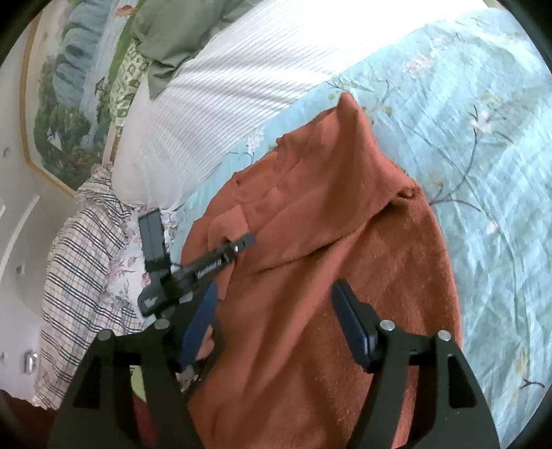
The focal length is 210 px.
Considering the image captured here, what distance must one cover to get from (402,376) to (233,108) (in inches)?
21.49

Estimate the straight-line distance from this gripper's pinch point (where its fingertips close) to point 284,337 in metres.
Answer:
0.10

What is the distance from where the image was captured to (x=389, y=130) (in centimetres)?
21.1

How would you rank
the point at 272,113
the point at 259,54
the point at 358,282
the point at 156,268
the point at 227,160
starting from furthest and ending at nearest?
the point at 227,160, the point at 272,113, the point at 259,54, the point at 156,268, the point at 358,282

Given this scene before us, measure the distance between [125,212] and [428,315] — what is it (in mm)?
1038

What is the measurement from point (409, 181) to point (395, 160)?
5.1 centimetres

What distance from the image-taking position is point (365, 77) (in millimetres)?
285

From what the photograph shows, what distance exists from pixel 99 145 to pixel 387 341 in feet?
4.12

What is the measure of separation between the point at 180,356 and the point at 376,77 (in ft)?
1.36

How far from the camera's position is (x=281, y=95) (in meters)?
0.42

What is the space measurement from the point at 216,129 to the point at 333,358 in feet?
1.78

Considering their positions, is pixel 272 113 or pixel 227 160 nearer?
pixel 272 113

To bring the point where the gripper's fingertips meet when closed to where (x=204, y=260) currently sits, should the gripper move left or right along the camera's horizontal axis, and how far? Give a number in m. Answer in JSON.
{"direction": "left", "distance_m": 0.078}

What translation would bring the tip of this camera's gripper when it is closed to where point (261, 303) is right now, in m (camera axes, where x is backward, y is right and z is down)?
(-0.131, -0.017, 0.061)

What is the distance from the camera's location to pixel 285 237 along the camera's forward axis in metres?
0.28

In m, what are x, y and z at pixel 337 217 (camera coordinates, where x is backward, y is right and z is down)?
(-0.215, 0.066, -0.011)

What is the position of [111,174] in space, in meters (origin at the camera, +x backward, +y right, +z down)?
(-0.766, -0.766, -0.250)

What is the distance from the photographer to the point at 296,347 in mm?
180

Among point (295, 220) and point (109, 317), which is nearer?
point (295, 220)

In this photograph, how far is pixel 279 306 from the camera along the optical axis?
0.23 m

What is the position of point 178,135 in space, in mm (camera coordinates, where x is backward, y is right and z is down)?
(-508, -267, -257)

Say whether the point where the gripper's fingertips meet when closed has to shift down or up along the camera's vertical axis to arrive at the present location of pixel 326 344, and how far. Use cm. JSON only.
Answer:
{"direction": "down", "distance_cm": 6.0}

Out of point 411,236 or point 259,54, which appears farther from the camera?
point 259,54

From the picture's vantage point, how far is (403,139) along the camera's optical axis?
0.632 ft

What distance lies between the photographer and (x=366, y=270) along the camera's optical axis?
16.5cm

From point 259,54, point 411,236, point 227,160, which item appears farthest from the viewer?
point 227,160

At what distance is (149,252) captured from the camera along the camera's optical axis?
20.5cm
